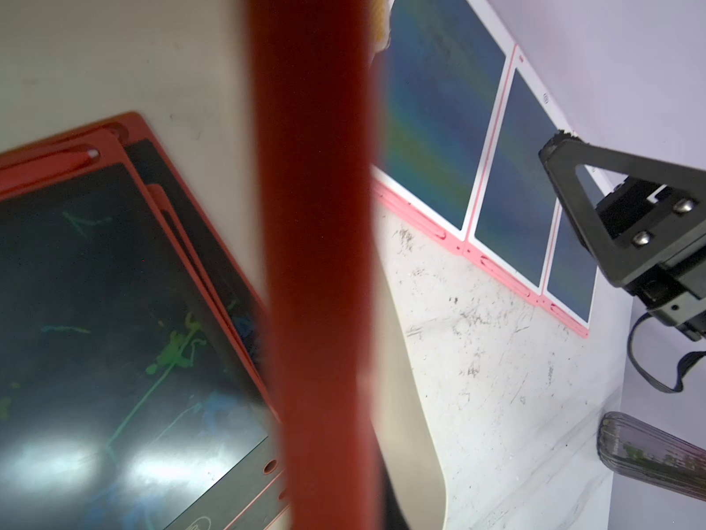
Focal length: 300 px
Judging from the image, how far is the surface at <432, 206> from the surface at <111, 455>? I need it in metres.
0.302 metres
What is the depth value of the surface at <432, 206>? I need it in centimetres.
31.0 centimetres
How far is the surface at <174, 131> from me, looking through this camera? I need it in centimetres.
18.2 centimetres
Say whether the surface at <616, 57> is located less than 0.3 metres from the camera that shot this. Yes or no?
No
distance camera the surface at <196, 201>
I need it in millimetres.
187 millimetres
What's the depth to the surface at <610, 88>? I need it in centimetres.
45.1 centimetres
